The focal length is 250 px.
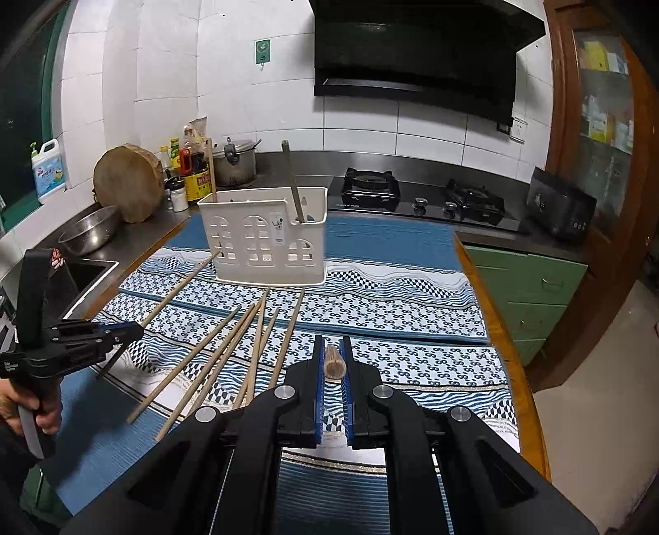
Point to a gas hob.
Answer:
(425, 193)

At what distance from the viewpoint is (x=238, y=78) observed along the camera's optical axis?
864mm

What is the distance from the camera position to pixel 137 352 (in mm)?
282

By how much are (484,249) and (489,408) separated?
1.930 feet

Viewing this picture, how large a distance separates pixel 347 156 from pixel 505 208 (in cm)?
74.2

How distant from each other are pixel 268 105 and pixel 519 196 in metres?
1.31

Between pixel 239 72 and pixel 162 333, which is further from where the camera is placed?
pixel 239 72

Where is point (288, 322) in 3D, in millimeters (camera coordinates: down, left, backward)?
(57, 52, -334)

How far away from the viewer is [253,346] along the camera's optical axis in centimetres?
29.3

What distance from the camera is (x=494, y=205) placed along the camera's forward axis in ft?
2.62

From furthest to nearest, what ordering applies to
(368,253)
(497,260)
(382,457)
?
(497,260)
(368,253)
(382,457)

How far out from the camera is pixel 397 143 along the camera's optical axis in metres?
0.99

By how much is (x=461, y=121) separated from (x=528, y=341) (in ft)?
3.47

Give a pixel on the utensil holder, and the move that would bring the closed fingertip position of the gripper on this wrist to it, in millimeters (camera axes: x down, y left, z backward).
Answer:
(267,242), offset (-92, 89, -230)

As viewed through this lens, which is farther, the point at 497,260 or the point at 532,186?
the point at 532,186

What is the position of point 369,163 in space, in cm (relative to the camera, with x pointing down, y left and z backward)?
(-52.6, -18.6, -104.8)

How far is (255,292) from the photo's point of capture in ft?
1.28

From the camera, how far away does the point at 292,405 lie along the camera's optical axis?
0.236 ft

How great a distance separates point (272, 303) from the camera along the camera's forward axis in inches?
14.52
